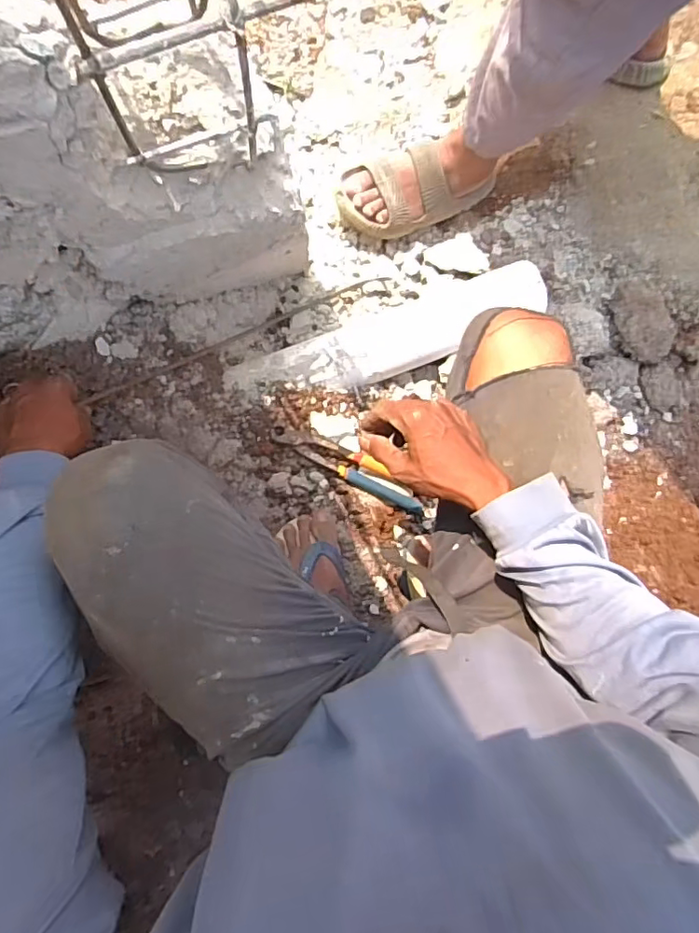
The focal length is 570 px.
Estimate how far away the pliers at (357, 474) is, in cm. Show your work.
Edge pixels: (274, 436), (424, 511)
Physical size across the view ≈ 22.3 cm
Apparent size = sqrt((424 - 274)^2 + (511 - 436)^2) = 168 px
Distance = focal length * physical size / apparent size = 570 * 22.3 / 168 = 75.7 cm
